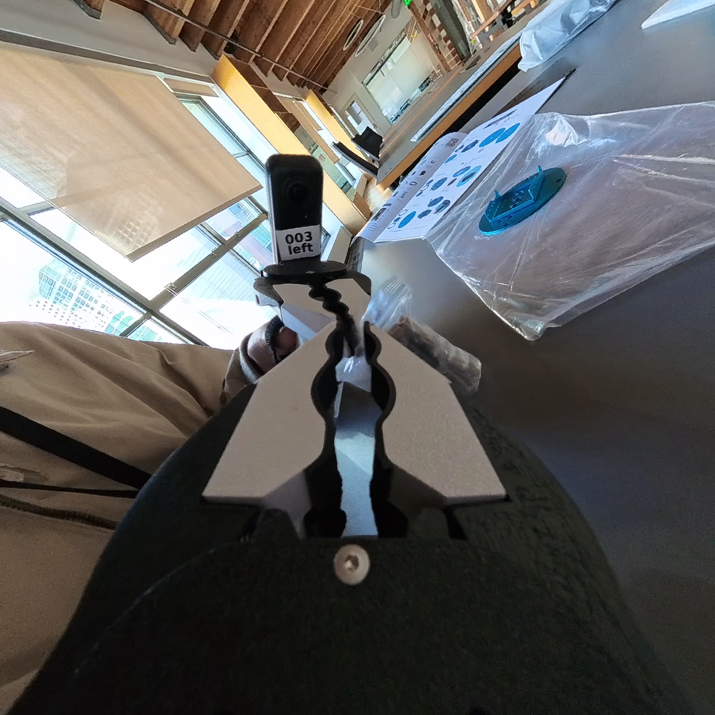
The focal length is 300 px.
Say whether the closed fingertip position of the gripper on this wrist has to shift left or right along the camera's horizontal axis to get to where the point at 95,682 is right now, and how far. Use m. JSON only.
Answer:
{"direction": "left", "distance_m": 0.033}

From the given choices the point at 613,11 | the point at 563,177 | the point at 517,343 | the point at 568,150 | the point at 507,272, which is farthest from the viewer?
the point at 613,11

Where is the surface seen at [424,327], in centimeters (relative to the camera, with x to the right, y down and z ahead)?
(3.6, -1.6, 15.9)

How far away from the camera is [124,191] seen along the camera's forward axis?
1962 mm

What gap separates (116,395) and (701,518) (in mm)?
438

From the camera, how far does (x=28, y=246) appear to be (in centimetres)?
163.4

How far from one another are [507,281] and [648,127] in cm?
14.9

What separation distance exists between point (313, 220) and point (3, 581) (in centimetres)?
33.3

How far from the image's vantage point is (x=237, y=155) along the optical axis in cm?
411.6

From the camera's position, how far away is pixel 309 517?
0.716 ft

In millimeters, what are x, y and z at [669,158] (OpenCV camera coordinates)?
(197, -126, 190)

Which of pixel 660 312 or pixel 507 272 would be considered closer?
pixel 660 312

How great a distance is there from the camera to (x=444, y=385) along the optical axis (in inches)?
3.70

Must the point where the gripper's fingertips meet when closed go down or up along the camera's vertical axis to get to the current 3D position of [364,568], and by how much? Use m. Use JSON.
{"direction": "down", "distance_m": 0.051}

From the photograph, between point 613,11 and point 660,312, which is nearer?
point 660,312

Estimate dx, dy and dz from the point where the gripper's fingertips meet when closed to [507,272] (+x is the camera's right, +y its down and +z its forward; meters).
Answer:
(0.118, -0.051, 0.083)

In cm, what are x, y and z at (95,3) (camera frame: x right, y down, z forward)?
(-219.6, -296.6, 251.1)

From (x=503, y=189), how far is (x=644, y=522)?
1.133 feet

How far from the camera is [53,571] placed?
0.213 metres

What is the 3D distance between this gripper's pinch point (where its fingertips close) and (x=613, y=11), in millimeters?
700

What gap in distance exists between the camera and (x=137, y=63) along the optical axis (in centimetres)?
274.1

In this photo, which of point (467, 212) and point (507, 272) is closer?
point (507, 272)

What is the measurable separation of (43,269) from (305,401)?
7.704ft

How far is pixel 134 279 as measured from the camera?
1964mm

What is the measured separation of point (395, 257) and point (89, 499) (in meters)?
0.448

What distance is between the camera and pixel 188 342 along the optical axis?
2.030 m

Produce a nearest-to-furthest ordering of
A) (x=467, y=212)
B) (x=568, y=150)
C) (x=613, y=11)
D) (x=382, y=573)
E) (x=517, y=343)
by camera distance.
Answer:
(x=382, y=573) → (x=517, y=343) → (x=568, y=150) → (x=467, y=212) → (x=613, y=11)
